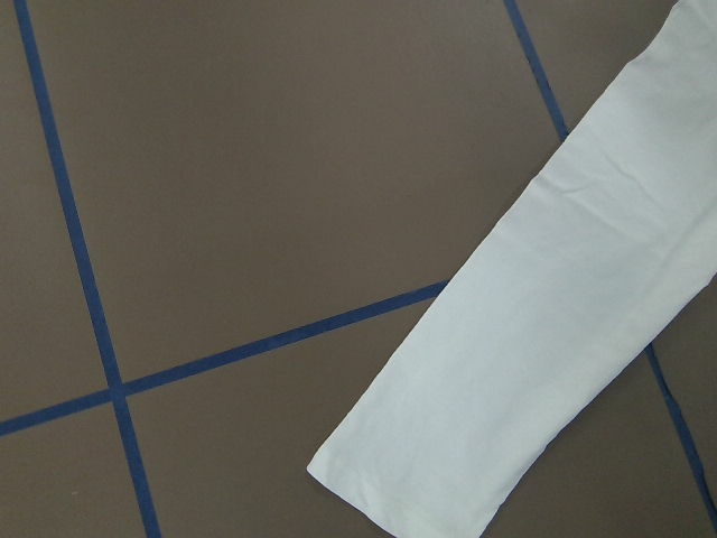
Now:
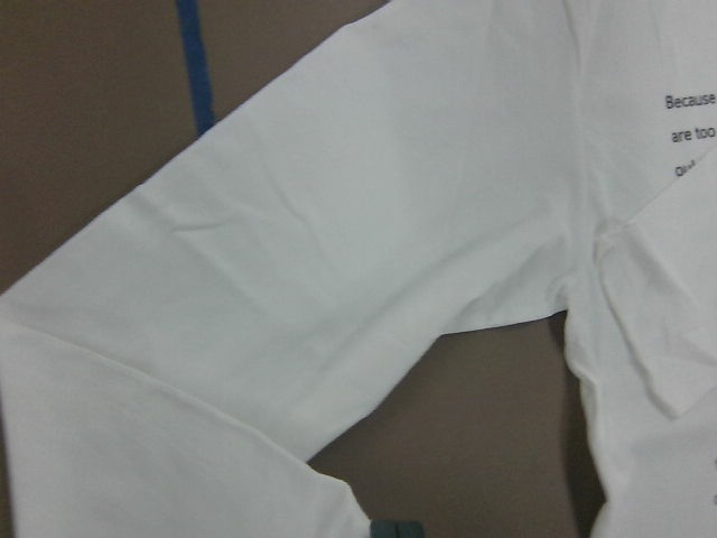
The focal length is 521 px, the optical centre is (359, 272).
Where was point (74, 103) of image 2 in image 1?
[497, 134]
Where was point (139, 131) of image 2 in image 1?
[532, 143]
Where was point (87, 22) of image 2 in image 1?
[494, 91]
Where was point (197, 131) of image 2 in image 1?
[560, 138]
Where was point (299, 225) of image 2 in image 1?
[630, 181]
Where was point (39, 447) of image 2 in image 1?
[519, 319]
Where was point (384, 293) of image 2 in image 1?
[691, 215]
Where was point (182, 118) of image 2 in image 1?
[552, 132]
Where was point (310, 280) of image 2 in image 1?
[644, 212]
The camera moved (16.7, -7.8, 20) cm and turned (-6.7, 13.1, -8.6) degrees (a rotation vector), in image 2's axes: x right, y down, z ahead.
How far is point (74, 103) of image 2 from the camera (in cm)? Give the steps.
In image 1: (497, 134)
Lens distortion: small
Corrected for the turn = (497, 134) rotated by (6.7, -13.1, 8.6) degrees = (401, 87)
Parallax in x = 401 - 74 = 327 px
Pixels from centre = 401 - 359 = 42 px
Depth = (focal length × move right - pixels from centre × move ahead) / parallax = (521 × 16.7 - 42 × 20) / 327 = (8700.7 - 840) / 327 = 7860.7 / 327 = 24.0 cm
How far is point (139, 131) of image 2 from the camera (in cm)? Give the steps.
In image 1: (532, 143)
Lens distortion: small
Corrected for the turn = (532, 143) rotated by (6.7, -13.1, 8.6) degrees = (432, 103)
Parallax in x = 432 - 139 = 293 px
Pixels from centre = 432 - 359 = 73 px
Depth = (focal length × move right - pixels from centre × move ahead) / parallax = (521 × 16.7 - 73 × 20) / 293 = (8700.7 - 1460) / 293 = 7240.7 / 293 = 24.7 cm
